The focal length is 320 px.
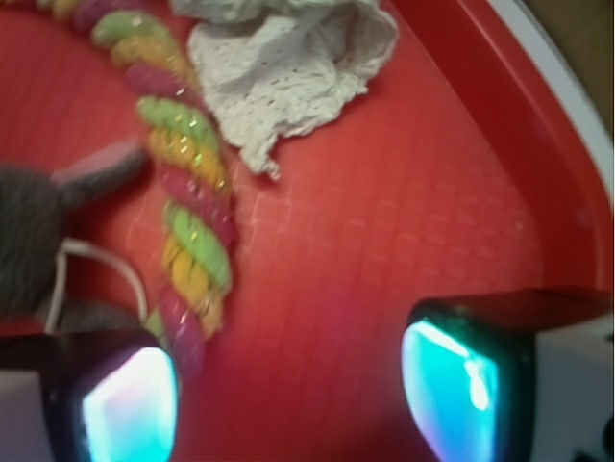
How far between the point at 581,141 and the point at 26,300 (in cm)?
15.1

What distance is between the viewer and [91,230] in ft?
0.29

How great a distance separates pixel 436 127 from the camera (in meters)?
0.10

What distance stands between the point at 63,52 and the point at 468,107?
5.18 inches

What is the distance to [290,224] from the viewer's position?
0.09 m

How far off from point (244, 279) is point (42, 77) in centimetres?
9.1

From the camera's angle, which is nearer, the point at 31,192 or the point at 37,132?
the point at 31,192

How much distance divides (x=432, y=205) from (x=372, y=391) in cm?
5.8

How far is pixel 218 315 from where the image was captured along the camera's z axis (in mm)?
79

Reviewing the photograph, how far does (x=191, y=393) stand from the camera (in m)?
0.09

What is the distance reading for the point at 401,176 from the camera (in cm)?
9.6

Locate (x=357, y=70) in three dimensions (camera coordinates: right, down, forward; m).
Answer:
(0.019, -0.047, 0.090)

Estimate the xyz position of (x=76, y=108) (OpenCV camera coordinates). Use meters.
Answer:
(-0.066, -0.039, 0.092)

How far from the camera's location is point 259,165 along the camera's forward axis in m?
0.08

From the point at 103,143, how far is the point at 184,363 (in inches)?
2.67

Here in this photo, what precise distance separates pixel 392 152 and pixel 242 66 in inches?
2.00

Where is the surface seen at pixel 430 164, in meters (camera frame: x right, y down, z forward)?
(0.043, -0.022, 0.097)

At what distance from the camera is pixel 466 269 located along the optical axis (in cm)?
9.5

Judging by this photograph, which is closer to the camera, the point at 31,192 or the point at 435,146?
the point at 31,192

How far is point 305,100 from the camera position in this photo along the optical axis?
0.09m
